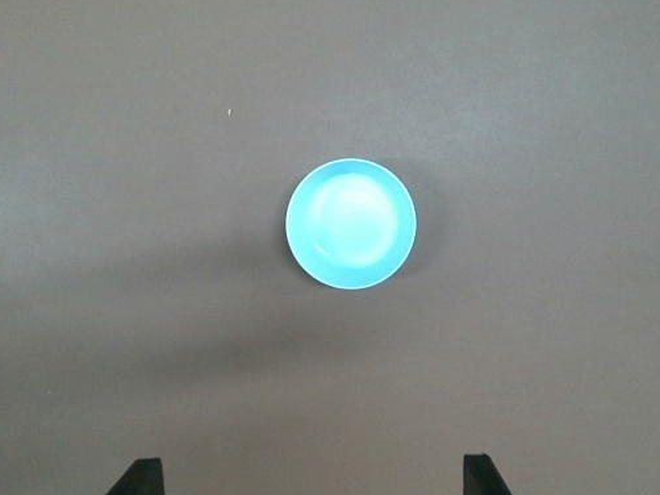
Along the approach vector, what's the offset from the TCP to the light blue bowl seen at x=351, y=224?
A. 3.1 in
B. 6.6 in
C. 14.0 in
C.
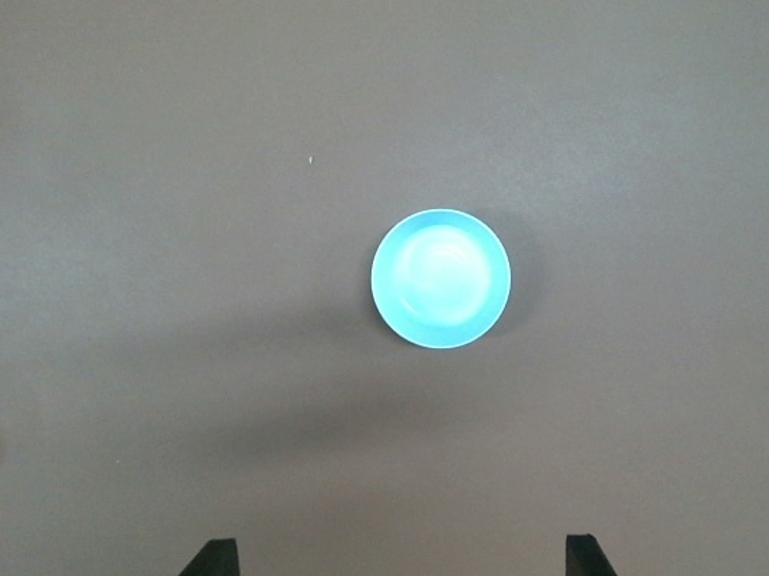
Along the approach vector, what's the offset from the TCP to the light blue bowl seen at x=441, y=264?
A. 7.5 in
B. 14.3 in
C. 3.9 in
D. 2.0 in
B.
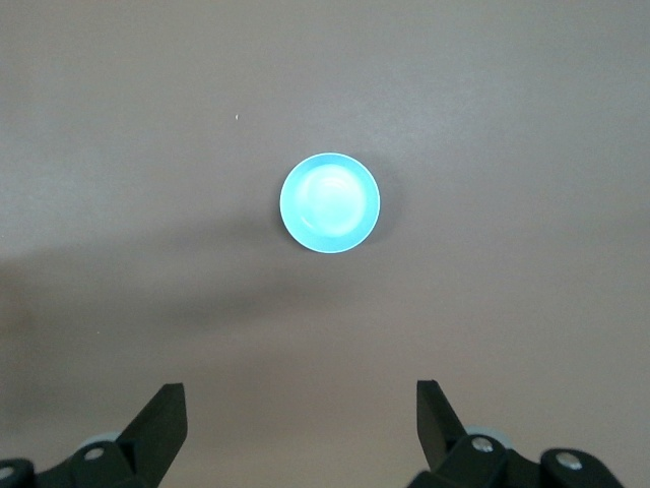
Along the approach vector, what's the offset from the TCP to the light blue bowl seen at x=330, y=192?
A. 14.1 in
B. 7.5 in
A.
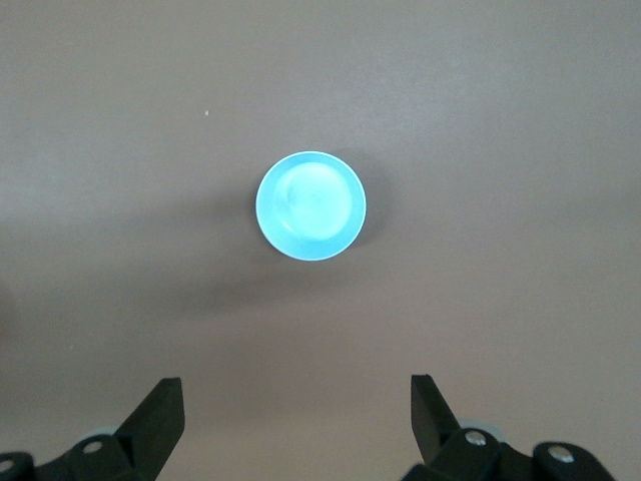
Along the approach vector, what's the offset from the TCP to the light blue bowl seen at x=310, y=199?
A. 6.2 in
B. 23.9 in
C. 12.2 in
C.
